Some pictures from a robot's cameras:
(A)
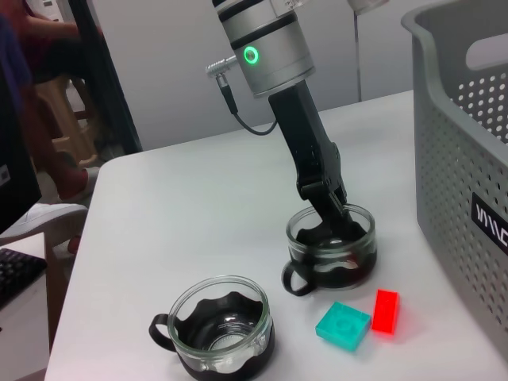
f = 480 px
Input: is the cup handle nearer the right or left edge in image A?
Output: left
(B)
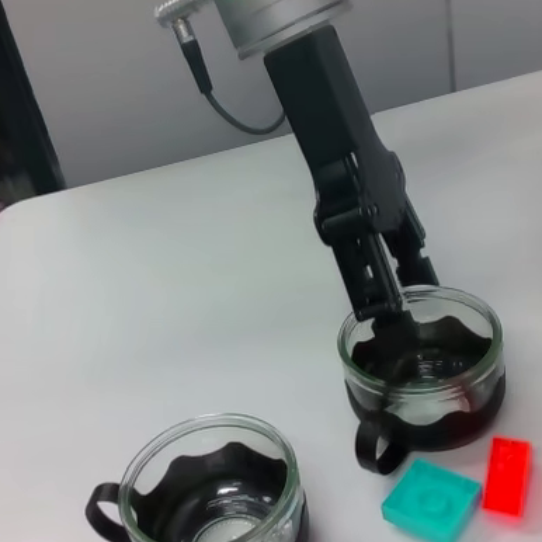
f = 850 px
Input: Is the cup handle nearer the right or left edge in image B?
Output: right
